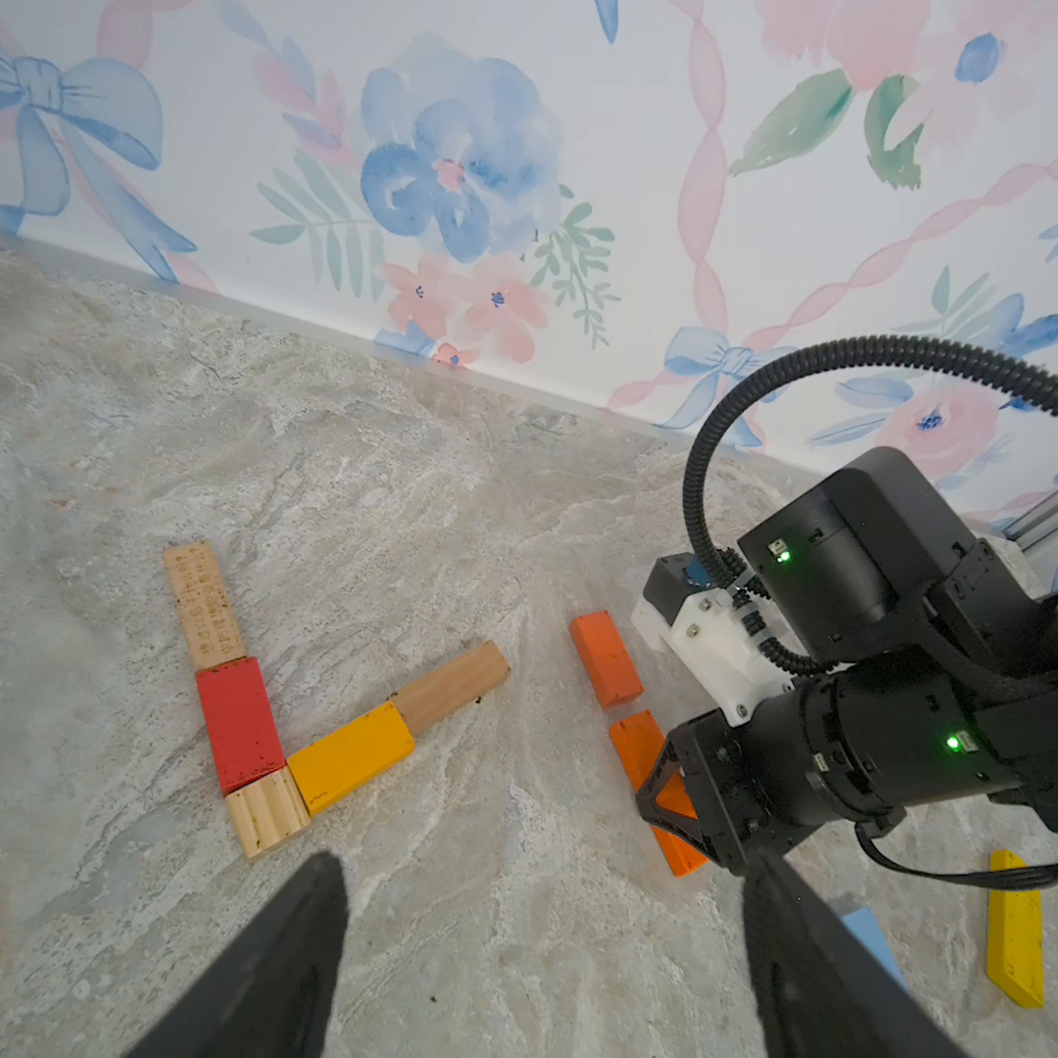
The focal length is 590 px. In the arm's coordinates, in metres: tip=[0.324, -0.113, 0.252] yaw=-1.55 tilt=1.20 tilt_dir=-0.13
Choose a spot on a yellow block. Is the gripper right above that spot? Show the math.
Yellow block: pixel (369, 743)
Where the gripper would land: (357, 1002)
Gap right in the image: about -0.017 m (measured in the arm's xy plane; from this camera angle, the point appears right of the landing spot)
Gap up in the image: about 0.103 m
Image right, in the arm's axes = (cos(yaw), sin(yaw)) = (cos(-1.55), sin(-1.55)) = (0.021, -1.000)
Image up, in the arm's axes = (-sin(yaw), cos(yaw)) = (1.000, 0.021)
Move = gap right * image right + gap up * image up = -0.017 * (0.021, -1.000) + 0.103 * (1.000, 0.021) = (0.103, 0.019) m
Goal = tip + move = (0.324, -0.113) + (0.103, 0.019) = (0.427, -0.094) m
Length of the move = sqrt(0.103^2 + 0.019^2) = 0.105 m
Lined up (within 0.02 m)? 0.105 >= 0.02, so no
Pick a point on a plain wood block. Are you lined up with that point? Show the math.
Plain wood block: pixel (475, 674)
Where the gripper would land: (357, 1002)
Gap right in the image: about 0.037 m
Gap up in the image: about 0.153 m
Image right, in the arm's axes = (cos(yaw), sin(yaw)) = (cos(-1.55), sin(-1.55)) = (0.021, -1.000)
Image up, in the arm's axes = (-sin(yaw), cos(yaw)) = (1.000, 0.021)
Move = gap right * image right + gap up * image up = 0.037 * (0.021, -1.000) + 0.153 * (1.000, 0.021) = (0.154, -0.034) m
Goal = tip + move = (0.324, -0.113) + (0.154, -0.034) = (0.478, -0.147) m
Length of the move = sqrt(0.154^2 + (-0.034)^2) = 0.158 m
Lined up (within 0.02 m)? 0.158 >= 0.02, so no
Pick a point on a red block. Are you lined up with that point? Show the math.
Red block: pixel (228, 685)
Where the gripper would land: (357, 1002)
Gap right in the image: about -0.092 m
Gap up in the image: about 0.122 m
Image right, in the arm's axes = (cos(yaw), sin(yaw)) = (cos(-1.55), sin(-1.55)) = (0.021, -1.000)
Image up, in the arm's axes = (-sin(yaw), cos(yaw)) = (1.000, 0.021)
Move = gap right * image right + gap up * image up = -0.092 * (0.021, -1.000) + 0.122 * (1.000, 0.021) = (0.120, 0.095) m
Goal = tip + move = (0.324, -0.113) + (0.120, 0.095) = (0.444, -0.018) m
Length of the move = sqrt(0.120^2 + 0.095^2) = 0.153 m
Lined up (within 0.02 m)? 0.153 >= 0.02, so no
